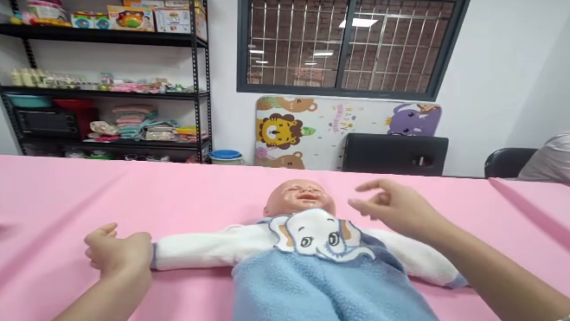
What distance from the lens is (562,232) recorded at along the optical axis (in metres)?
0.535

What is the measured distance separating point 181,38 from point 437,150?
2423 mm

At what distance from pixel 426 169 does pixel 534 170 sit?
1.476 metres

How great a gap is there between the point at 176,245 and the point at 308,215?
18.1cm

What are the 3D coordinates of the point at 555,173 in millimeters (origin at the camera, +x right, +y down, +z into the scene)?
(976, 62, 1030)

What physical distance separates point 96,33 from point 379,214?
8.641 ft

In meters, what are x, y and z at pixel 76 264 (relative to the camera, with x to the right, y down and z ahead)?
(-0.285, 0.190, 0.361)

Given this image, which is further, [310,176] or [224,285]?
[310,176]

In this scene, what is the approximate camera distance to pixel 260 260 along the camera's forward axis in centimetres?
29.9

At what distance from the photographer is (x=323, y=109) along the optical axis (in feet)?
7.825

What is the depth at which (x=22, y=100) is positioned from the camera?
218.9 centimetres

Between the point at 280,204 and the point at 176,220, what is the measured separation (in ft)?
0.637

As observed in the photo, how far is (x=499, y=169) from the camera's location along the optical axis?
1.320 meters

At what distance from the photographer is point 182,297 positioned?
0.316 metres

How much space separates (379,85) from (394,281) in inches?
110.71

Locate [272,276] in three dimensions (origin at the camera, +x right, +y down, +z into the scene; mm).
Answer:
(-12, 156, 271)

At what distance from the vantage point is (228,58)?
7.066 ft

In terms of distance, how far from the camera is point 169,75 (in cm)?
220.9

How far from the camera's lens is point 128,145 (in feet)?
7.677
